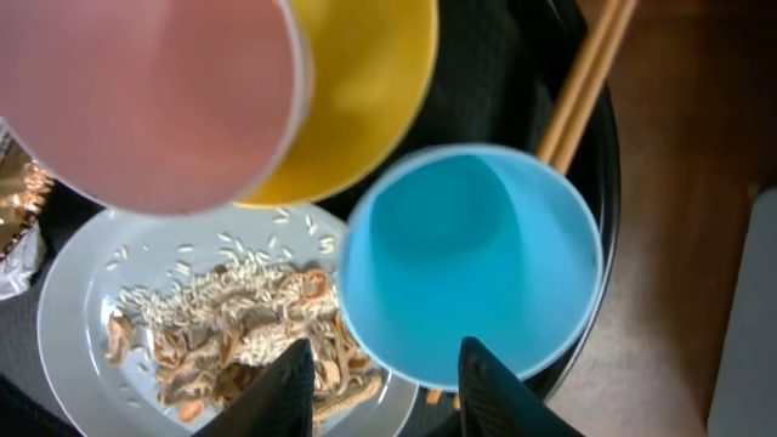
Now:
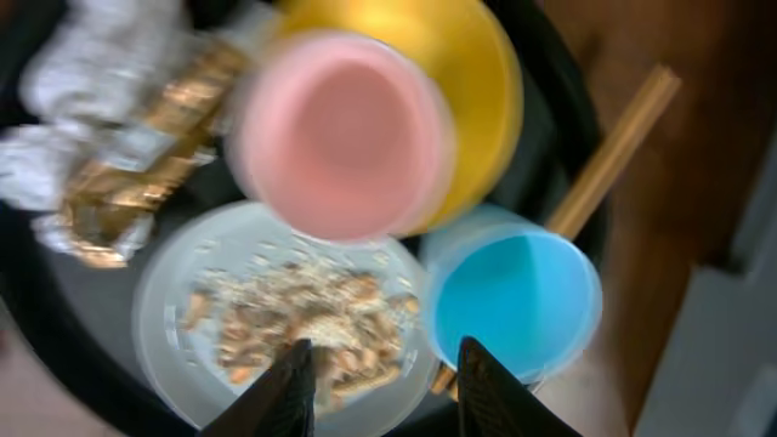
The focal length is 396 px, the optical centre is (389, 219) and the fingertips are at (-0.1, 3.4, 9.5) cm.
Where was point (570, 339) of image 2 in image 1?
[579, 314]
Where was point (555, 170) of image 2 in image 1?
[537, 93]
